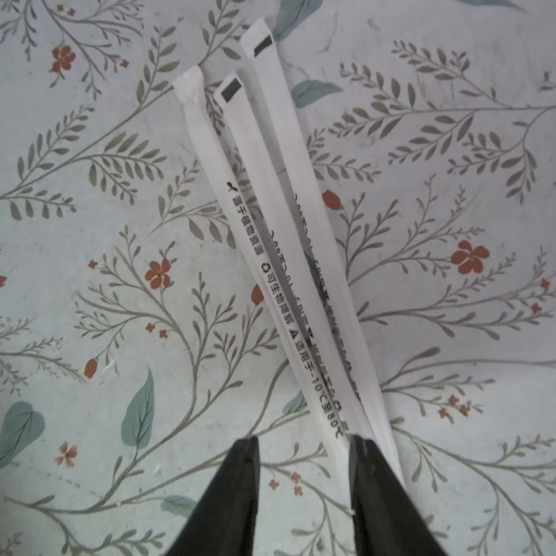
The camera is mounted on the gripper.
the floral cloth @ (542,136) from gripper fingertips (centimetres)	16
